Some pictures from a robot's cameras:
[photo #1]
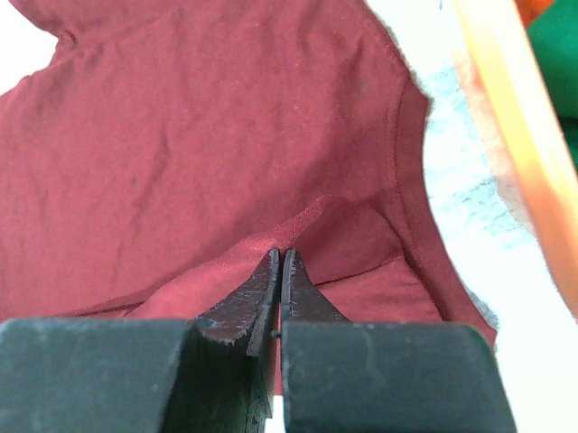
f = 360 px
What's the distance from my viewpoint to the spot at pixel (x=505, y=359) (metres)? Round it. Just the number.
0.24

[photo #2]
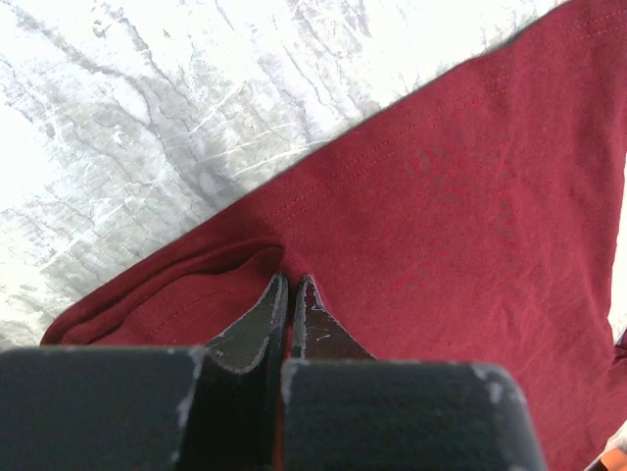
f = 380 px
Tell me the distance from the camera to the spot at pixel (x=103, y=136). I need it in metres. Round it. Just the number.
0.13

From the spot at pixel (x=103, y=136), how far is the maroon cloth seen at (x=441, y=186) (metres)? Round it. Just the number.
0.16

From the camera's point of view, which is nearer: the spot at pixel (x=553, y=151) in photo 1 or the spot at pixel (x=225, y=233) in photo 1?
spot at pixel (x=553, y=151) in photo 1

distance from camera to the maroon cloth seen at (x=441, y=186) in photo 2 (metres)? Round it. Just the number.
0.20

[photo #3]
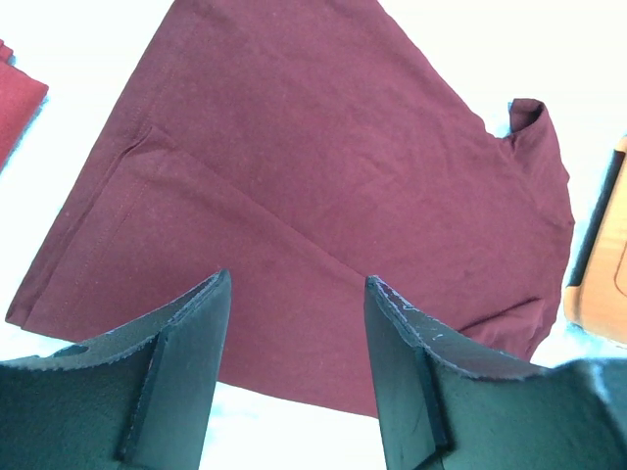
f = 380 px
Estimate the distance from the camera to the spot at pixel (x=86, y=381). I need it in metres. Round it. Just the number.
0.06

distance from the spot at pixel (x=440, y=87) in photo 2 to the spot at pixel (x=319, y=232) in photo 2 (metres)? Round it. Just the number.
0.09

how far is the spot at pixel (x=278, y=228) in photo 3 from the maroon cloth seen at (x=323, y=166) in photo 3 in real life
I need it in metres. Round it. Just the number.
0.07

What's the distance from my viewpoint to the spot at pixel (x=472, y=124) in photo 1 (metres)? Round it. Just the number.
0.22

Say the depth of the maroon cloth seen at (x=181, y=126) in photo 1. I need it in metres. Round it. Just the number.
0.29

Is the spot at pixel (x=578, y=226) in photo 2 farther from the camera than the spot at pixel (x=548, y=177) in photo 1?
yep

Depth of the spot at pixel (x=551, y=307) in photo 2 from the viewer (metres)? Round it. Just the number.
0.30

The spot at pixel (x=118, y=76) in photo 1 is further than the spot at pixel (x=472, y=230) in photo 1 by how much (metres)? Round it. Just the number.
0.07

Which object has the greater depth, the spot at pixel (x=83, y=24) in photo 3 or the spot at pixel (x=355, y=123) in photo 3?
spot at pixel (x=355, y=123) in photo 3

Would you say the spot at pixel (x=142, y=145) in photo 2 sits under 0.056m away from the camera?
nope

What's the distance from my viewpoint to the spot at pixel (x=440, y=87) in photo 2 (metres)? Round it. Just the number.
0.18

